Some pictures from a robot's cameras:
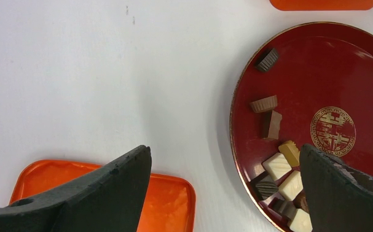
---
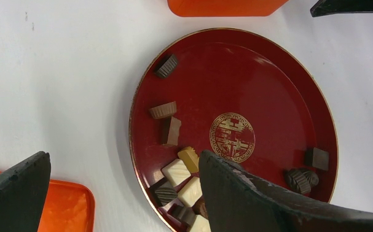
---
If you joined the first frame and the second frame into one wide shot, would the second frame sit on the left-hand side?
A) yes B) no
B
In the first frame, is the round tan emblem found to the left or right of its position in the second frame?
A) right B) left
A
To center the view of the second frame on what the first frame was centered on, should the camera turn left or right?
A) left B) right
A
